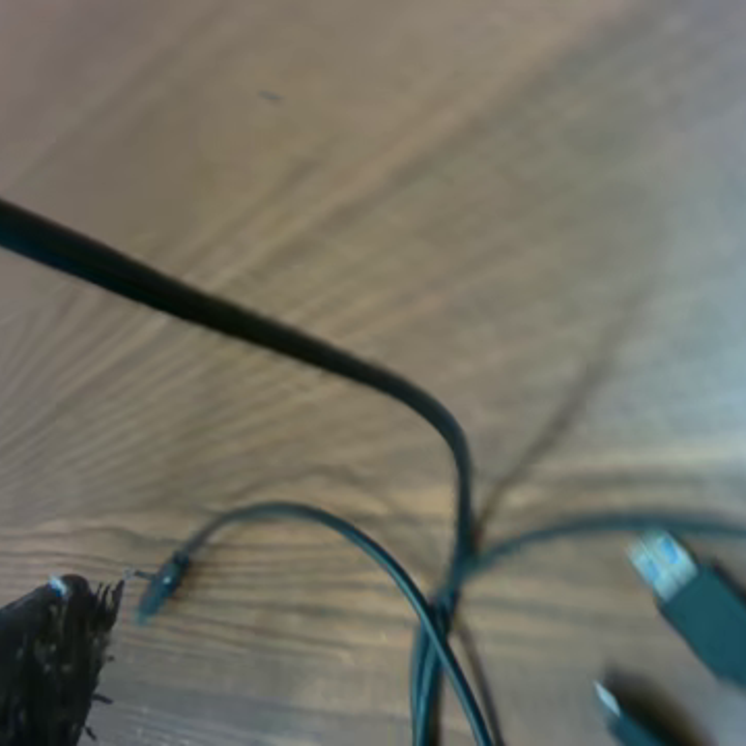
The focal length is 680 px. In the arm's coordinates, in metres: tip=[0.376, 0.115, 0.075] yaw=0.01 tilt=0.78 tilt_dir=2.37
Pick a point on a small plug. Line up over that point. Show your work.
Small plug: at (160, 587)
Where the gripper would land: (650, 538)
Gap right in the image ≈ -0.214 m
Gap up in the image ≈ -0.041 m
Image right, in the arm's axes = (cos(yaw), sin(yaw)) = (cos(0.01), sin(0.01)) = (1.000, 0.010)
Image up, in the arm's axes = (-sin(yaw), cos(yaw)) = (-0.010, 1.000)
Move = gap right × image right + gap up × image up = -0.214 × (1.000, 0.010) + (-0.041) × (-0.010, 1.000) = (-0.214, -0.043) m
Goal = tip + move = (0.376, 0.115) + (-0.214, -0.043) = (0.162, 0.072) m
Length of the move = √((-0.214)² + (-0.043)²) = 0.218 m
Already lined up (within 0.02 m)? 0.218 ≥ 0.02, so no
